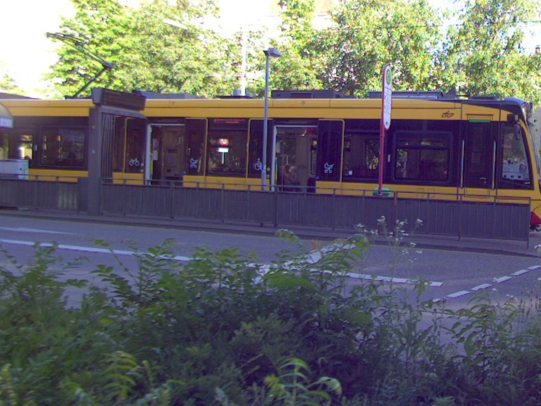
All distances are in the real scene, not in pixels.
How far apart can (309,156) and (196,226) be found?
5.80 metres

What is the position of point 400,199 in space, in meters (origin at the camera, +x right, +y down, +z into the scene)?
(2.76, -0.06, 12.01)

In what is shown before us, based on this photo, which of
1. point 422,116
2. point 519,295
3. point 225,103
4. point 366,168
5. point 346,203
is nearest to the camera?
point 519,295

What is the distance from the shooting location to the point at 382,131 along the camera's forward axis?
14352 mm

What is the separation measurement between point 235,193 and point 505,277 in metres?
7.30

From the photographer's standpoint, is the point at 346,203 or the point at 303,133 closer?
the point at 346,203

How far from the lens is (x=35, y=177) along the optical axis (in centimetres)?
1668

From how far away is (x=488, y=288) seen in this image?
7.32 metres

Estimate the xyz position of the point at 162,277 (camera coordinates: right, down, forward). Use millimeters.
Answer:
(-1293, 886, 7596)

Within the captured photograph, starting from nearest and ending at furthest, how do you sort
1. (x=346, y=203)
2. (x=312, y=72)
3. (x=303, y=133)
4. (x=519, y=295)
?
(x=519, y=295), (x=346, y=203), (x=303, y=133), (x=312, y=72)

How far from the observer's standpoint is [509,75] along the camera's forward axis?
24186mm

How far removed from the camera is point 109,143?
18551 mm

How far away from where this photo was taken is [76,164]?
1891 centimetres

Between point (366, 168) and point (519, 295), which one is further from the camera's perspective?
point (366, 168)

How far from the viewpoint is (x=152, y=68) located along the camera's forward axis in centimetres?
3999

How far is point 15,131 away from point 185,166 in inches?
371

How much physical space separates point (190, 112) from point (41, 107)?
5443 millimetres

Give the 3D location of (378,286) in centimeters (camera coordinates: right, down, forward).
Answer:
(142, 106, 745)

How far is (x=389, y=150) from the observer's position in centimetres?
1430

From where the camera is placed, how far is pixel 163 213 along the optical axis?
15.1 metres

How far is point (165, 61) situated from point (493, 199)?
29.2 metres

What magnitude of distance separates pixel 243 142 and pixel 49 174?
6.92m

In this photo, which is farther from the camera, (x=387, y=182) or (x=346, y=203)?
(x=387, y=182)
